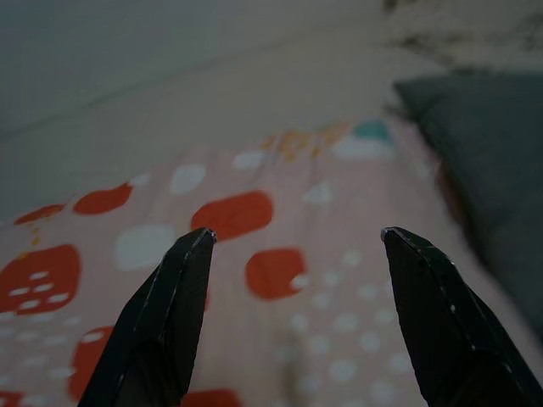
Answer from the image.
Q1. If I'm looking through this camera, how far away is the spot at <353, 181>? In centimeters, please. Roughly is fine.
A1. 33

Q2. Measure the straight-line distance from the spot at <398, 107> to the spot at <21, 238>. In centimeters, please. Roughly is fine.
A2. 61

Q3. Check: the spot at <292, 259> nearer than 10 centimetres to camera?
A3. No

Q4. Camera-to-spot at <115, 126> range? In centimeters, please. Roughly is fine.
A4. 78

Q5. Okay, the spot at <21, 238> versus the spot at <325, 34>: which one's closer to the camera?
A5. spot at <21, 238>

Q6. depth of the spot at <81, 270>
In centimeters, please. Roughly is fine.
A6. 30

Q7. I'd like the distance from the camera to the spot at <398, 107>. In centimeters, please. Roughly is fine.
A7. 64

